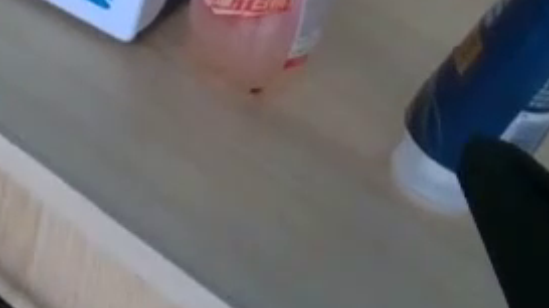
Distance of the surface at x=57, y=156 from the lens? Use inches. 10.8 inches.
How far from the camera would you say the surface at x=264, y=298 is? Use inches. 10.4 inches.
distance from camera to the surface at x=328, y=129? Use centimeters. 35.3 centimeters.
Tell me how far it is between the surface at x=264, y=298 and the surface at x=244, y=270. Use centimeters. 1.5 centimeters.
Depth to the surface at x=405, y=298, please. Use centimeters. 29.1 centimeters.
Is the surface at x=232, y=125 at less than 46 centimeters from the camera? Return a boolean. True
